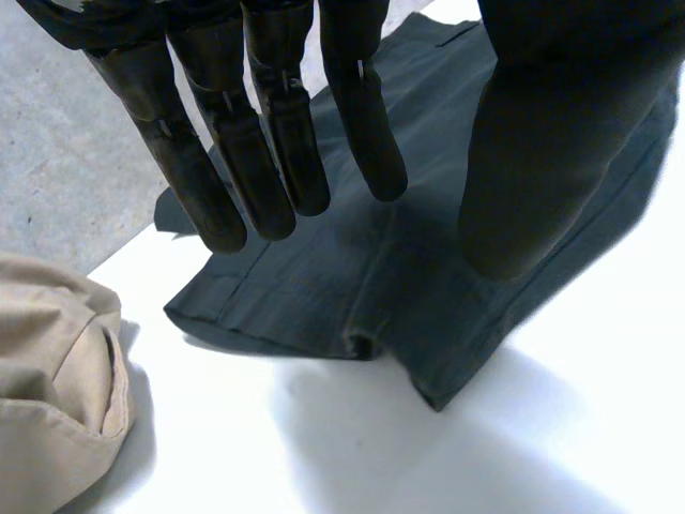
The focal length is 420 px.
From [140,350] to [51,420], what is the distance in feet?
0.443

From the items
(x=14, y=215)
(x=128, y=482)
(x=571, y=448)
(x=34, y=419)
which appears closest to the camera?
(x=571, y=448)

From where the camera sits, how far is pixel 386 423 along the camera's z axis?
0.500 ft

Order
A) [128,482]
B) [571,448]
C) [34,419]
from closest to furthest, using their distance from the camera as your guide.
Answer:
[571,448], [34,419], [128,482]

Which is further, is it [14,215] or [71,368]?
[14,215]

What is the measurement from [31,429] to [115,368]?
6.8cm

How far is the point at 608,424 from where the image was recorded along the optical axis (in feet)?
0.392

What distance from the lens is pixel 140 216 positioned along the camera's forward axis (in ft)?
2.035

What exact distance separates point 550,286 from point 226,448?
152 mm

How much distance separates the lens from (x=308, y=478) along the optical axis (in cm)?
15.1

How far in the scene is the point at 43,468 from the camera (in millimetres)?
163

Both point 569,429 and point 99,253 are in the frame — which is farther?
point 99,253

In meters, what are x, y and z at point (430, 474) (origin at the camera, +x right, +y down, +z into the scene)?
(0.027, 0.067, 0.130)

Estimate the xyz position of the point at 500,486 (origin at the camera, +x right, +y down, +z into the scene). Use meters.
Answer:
(0.044, 0.064, 0.118)

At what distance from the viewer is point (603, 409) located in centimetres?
12.3

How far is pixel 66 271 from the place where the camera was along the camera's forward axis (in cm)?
28.1

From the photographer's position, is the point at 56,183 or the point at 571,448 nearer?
the point at 571,448

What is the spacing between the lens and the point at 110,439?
181 millimetres

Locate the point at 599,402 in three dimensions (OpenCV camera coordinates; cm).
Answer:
(7.7, 4.3, 12.5)

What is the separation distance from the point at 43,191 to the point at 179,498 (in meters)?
0.531

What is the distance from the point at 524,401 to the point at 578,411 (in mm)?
15

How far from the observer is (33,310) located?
216 mm

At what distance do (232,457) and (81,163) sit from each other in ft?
1.780
